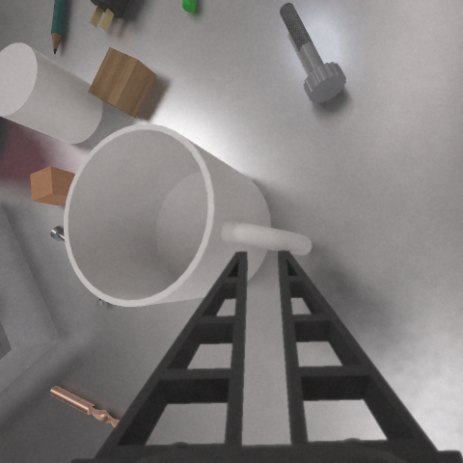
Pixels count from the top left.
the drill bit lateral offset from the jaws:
5.2 inches left
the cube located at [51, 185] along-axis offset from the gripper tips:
4.7 inches
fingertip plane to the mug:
3.5 inches
